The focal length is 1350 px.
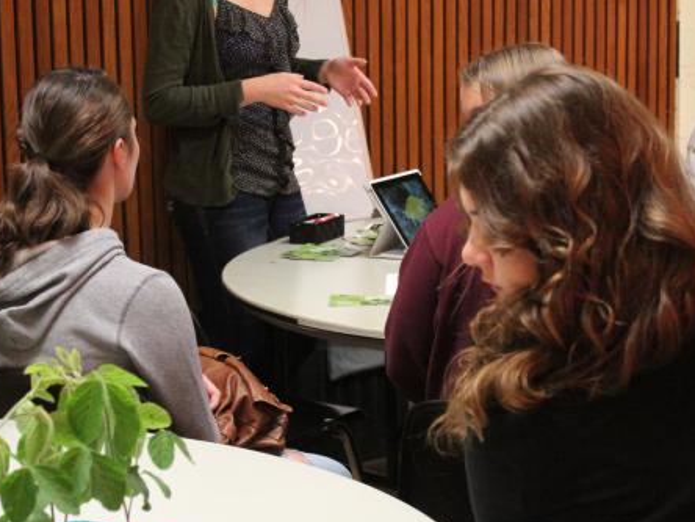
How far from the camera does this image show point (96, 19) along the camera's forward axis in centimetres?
506

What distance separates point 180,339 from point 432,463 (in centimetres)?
66

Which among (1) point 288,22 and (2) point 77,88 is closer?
(2) point 77,88

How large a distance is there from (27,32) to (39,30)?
5 centimetres

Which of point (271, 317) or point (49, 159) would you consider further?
point (271, 317)

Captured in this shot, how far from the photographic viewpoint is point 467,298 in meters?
2.71

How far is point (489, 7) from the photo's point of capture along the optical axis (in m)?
6.27

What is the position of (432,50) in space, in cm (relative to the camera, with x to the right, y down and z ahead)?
(39, -95, 610)

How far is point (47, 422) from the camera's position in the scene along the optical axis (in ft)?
4.06

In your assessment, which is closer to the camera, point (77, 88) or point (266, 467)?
point (266, 467)

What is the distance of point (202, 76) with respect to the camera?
15.4 ft

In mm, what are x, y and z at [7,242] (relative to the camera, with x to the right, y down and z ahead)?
(-633, -35, 2487)

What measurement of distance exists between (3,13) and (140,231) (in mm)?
1005

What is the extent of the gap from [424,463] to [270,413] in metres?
0.33

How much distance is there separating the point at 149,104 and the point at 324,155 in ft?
3.11

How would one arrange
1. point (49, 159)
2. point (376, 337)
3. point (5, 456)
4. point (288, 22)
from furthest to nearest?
point (288, 22) > point (376, 337) > point (49, 159) > point (5, 456)

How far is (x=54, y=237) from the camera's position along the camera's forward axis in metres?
2.47

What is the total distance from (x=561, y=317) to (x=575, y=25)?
526cm

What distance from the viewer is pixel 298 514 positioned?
1822mm

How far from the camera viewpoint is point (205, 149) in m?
4.67

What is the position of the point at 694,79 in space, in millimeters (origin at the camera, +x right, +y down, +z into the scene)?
(1823, -956, 7118)

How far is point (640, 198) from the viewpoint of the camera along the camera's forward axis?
1.59 meters

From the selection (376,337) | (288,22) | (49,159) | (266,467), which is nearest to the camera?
(266,467)
